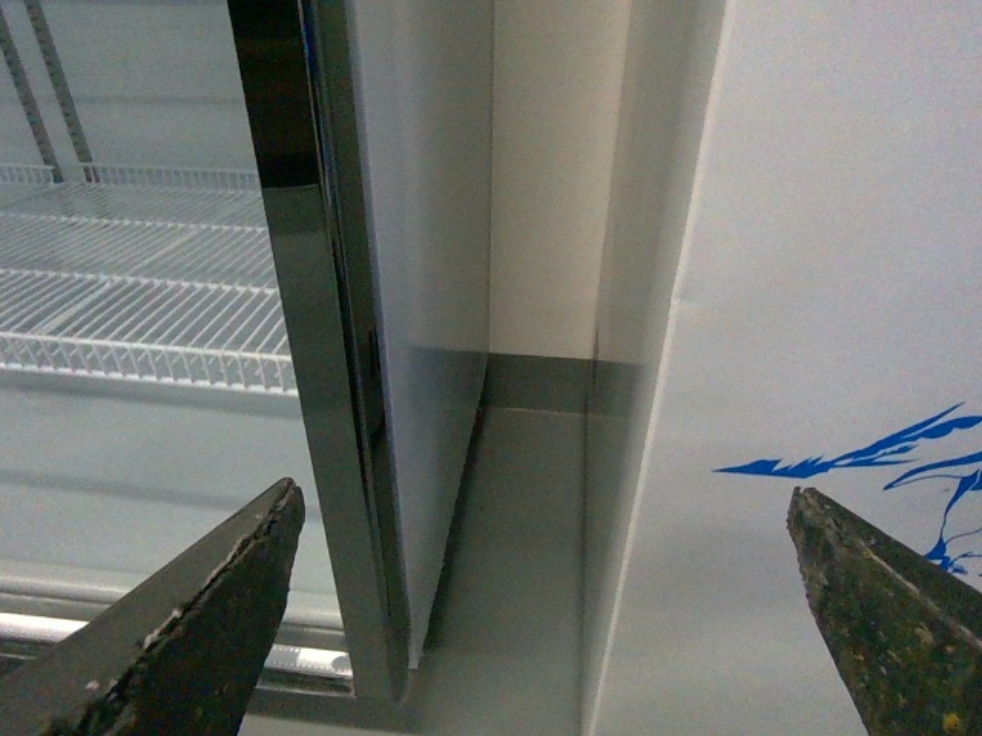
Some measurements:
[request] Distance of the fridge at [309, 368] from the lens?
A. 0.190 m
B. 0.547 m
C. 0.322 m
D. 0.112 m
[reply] C. 0.322 m
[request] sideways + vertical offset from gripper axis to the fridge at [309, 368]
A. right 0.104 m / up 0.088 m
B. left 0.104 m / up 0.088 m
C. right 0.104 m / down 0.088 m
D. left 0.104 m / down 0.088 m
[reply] D. left 0.104 m / down 0.088 m
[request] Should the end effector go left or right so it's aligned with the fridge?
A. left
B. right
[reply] A. left
